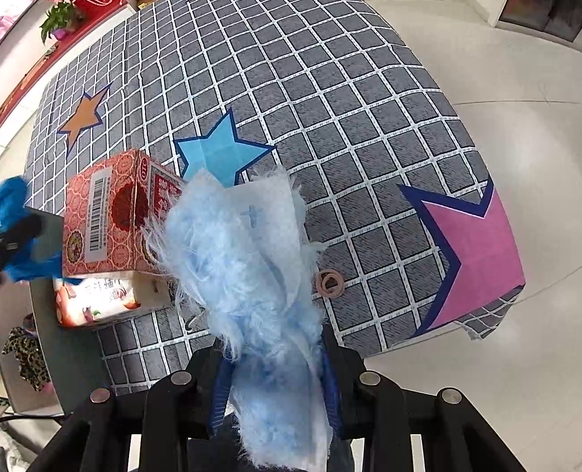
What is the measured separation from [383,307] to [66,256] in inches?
10.69

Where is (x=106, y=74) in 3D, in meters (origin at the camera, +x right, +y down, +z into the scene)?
(-0.356, -0.332, 0.382)

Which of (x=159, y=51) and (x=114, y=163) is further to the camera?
(x=159, y=51)

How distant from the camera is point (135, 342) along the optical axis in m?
0.283

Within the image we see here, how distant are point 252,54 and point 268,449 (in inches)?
16.47

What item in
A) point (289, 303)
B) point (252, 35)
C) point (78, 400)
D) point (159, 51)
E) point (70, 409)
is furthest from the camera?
point (159, 51)

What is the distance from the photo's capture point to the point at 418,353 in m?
0.734

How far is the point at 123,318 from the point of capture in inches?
10.89

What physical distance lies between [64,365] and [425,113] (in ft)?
1.729

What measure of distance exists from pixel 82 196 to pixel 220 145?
186 mm

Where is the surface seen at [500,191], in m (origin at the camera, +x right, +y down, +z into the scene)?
(0.751, -0.173, 0.763)

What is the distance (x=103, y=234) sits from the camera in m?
0.141

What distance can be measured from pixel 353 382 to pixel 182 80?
42.4 cm

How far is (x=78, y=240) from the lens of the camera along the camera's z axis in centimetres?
14.4

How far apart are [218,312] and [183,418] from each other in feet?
0.144

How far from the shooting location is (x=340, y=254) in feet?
0.859

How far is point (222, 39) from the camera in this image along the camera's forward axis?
339mm

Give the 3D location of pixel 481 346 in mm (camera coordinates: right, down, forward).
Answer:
(640, 347, 694)

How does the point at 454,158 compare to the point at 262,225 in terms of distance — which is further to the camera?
the point at 454,158

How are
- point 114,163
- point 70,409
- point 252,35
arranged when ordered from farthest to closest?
point 252,35 → point 70,409 → point 114,163

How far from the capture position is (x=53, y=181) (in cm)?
36.3

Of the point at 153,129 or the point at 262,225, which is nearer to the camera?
the point at 262,225

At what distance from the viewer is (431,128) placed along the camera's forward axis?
0.261m
